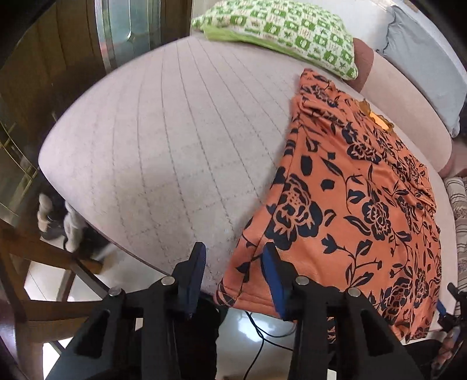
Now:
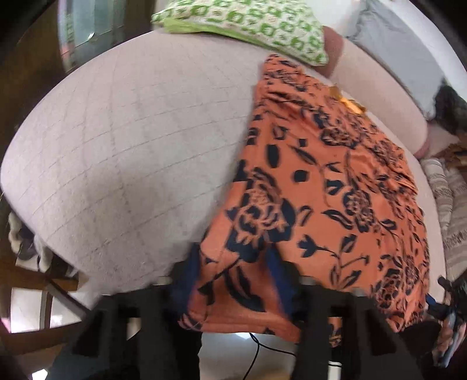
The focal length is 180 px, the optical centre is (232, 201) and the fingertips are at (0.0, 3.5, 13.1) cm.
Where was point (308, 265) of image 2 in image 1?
[327, 261]
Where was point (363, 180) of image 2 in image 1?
[383, 193]
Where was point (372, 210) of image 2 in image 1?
[389, 221]
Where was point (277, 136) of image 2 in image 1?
[310, 148]
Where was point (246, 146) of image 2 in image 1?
[284, 156]
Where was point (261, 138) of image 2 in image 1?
[296, 150]
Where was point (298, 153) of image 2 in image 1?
[327, 164]
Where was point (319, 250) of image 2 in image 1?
[338, 249]
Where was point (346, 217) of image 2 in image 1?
[364, 224]
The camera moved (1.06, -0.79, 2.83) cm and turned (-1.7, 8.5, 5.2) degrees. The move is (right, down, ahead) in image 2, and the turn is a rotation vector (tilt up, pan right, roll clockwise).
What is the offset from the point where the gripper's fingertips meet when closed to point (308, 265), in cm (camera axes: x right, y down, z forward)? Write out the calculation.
Match in image 1: (327, 261)
Lens distortion: large, but it mostly cancels out here
With the camera's turn undone = (327, 261) rotated by (1.7, -8.5, -5.2) degrees = (299, 244)
Parallax in y = 244 - 265 = -21 px
Pixels from centre = 244 - 201 = 43 px
Depth = (focal length * move down - pixels from centre * move ahead) / parallax = (180 * (-0.79) - 43 * 2.83) / (-21) = (-142.2 - 121.69) / (-21) = -263.89 / (-21) = 12.6 cm
Right of the camera ~ 6.0 cm
Down from the camera ~ 5.1 cm
From the fingertips = (right, down, depth) - fingertips = (6.0, 5.1, 12.6) - (0.0, 3.5, 13.1) = (6.0, 1.6, -0.5) cm
Would closing now pinch that exact spot? no
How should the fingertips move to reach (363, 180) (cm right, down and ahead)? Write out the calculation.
Match in image 1: (383, 193)
Lens distortion: too large to triangulate
Depth by eye ~ 19.7 cm
Right of the camera ~ 17.9 cm
Down from the camera ~ -2.8 cm
From the fingertips = (right, down, depth) - fingertips = (17.9, -2.8, 19.7) - (0.0, 3.5, 13.1) = (17.9, -6.3, 6.6) cm
Would closing now pinch that exact spot? no
